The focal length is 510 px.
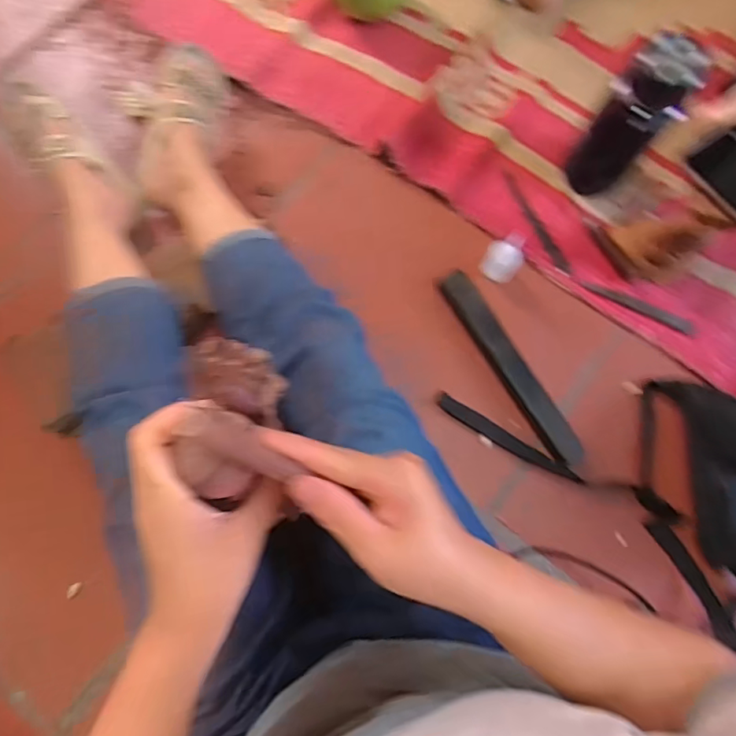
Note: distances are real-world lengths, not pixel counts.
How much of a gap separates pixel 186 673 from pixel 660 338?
720 millimetres

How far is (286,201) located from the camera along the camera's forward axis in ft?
2.67

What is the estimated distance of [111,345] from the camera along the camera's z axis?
1.910 feet

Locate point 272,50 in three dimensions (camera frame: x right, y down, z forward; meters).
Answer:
(-0.156, -0.515, 0.822)

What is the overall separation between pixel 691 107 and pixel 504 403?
1.871ft

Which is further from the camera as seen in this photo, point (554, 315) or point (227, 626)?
point (554, 315)

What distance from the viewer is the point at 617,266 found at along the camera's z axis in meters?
0.76

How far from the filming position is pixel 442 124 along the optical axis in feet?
2.59

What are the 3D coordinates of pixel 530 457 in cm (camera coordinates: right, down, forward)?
(21.3, 11.8, 69.5)

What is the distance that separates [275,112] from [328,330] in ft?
1.63

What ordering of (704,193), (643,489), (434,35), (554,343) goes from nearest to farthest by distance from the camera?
(704,193) < (643,489) < (554,343) < (434,35)

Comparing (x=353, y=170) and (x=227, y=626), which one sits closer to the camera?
(x=227, y=626)

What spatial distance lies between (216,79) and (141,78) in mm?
188

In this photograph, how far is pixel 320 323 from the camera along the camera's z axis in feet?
1.65

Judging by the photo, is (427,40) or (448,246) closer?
(448,246)

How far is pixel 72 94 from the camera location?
2.617 feet

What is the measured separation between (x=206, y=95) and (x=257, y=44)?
19.0 cm

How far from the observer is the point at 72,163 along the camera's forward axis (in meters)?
0.64

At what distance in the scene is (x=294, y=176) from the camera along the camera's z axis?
811 mm

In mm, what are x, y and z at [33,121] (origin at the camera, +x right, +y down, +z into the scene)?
(-430, -316, 634)

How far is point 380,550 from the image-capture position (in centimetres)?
28.3

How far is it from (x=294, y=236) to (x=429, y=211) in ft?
0.70

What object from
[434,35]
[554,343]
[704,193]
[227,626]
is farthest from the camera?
[434,35]
